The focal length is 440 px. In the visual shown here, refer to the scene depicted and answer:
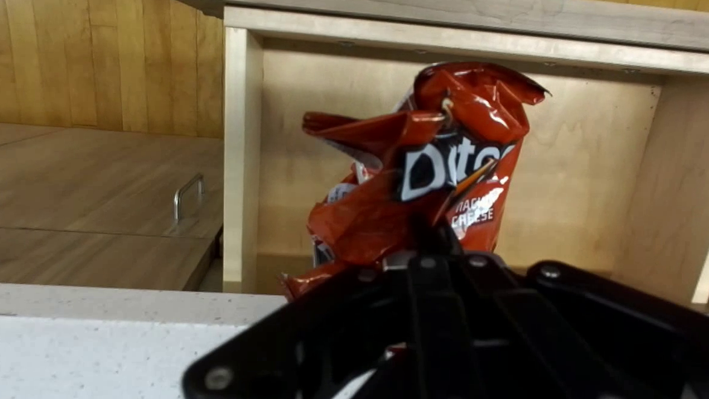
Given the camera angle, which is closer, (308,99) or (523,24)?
(523,24)

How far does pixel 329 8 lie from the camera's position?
0.823ft

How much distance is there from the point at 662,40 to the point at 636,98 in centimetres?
13.4

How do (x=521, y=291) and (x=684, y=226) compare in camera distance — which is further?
(x=684, y=226)

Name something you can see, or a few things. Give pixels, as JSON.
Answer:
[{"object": "crumpled bag", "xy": [368, 220]}]

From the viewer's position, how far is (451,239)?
14.7 centimetres

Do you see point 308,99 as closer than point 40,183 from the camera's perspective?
Yes

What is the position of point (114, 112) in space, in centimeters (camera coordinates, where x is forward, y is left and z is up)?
(99.5, 54.4, 19.7)

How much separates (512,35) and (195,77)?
86.2cm

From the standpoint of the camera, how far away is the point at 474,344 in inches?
3.90

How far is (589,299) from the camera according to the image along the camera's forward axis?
0.365 ft

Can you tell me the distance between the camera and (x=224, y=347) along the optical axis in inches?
3.72

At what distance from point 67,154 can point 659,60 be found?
0.785 metres

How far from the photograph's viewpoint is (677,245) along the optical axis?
14.45 inches

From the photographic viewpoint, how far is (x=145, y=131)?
3.321 feet

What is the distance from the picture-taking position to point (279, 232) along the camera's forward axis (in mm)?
396

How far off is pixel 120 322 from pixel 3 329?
0.060m

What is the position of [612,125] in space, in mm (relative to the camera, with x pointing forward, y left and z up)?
(395, -227, 66)
